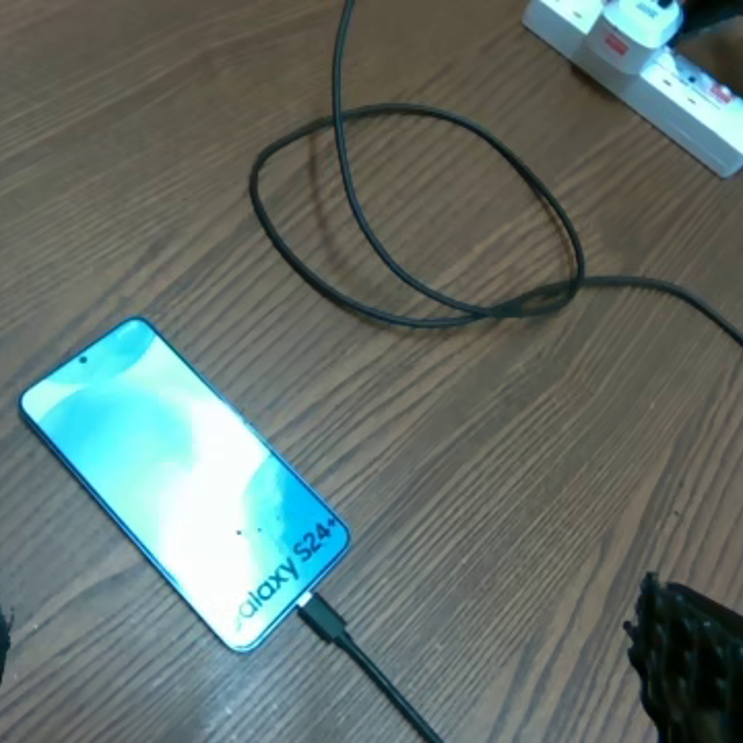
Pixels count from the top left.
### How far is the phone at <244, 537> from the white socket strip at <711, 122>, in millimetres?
About 449 mm

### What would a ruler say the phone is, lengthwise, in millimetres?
About 156 mm

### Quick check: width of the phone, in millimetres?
About 73 mm

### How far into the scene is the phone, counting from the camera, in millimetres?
About 305 mm

